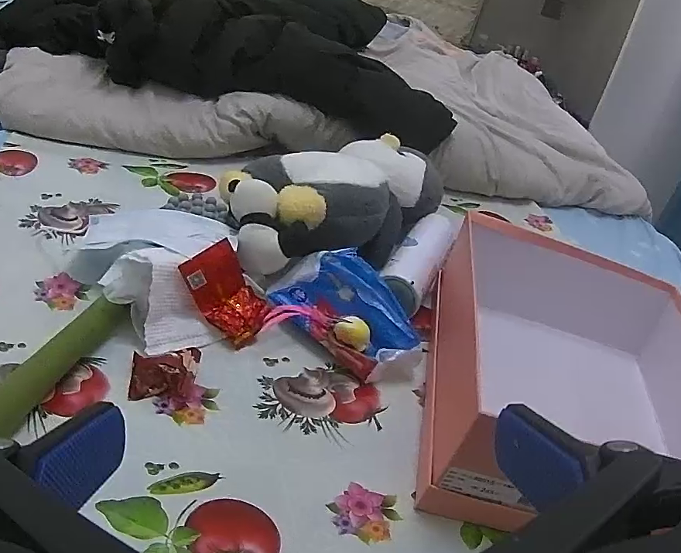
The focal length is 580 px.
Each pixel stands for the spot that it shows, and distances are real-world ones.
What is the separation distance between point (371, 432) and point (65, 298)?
12.69 inches

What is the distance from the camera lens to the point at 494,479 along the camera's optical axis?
1.353ft

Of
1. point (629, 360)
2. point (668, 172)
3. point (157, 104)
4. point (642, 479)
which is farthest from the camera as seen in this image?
point (668, 172)

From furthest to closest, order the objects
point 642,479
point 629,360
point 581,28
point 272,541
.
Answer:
point 581,28 → point 629,360 → point 272,541 → point 642,479

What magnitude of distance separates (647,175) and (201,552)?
2.532 meters

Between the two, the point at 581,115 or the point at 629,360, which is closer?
the point at 629,360

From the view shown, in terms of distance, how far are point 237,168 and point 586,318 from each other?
53.2cm

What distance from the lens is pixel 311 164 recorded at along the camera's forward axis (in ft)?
2.250

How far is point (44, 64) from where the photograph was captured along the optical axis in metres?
0.815

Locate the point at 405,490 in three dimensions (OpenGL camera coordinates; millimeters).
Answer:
(55, -177, -455)

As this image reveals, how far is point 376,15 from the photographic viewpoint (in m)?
1.144

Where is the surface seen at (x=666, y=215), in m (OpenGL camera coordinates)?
(1.571, 0.291, -2.462)

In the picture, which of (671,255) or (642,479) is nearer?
(642,479)

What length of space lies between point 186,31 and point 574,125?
38.96 inches

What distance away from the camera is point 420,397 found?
558 mm

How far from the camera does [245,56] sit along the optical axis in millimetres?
848

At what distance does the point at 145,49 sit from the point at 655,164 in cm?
225.9

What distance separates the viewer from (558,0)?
216.3 centimetres

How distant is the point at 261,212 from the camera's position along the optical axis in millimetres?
612

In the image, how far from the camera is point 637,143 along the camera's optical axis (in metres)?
2.184

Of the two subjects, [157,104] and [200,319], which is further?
[157,104]

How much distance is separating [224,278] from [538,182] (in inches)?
28.00

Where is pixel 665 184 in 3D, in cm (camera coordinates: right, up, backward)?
(152.1, 42.6, -237.7)
